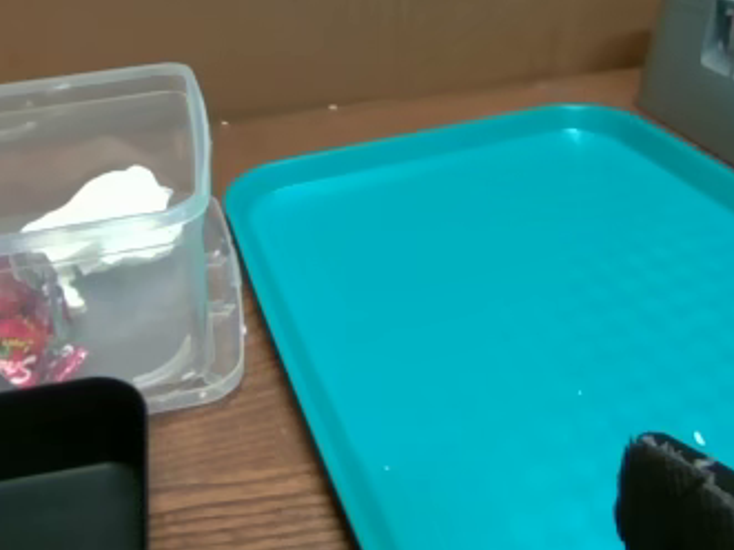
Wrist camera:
Q1. How far is the black tray at <41, 449> from where the picture was taken?
A1. 11.7 inches

Q2. Determine the left-right offset of the black tray at <41, 449> from the fingertips.
A2. left by 3.8 inches

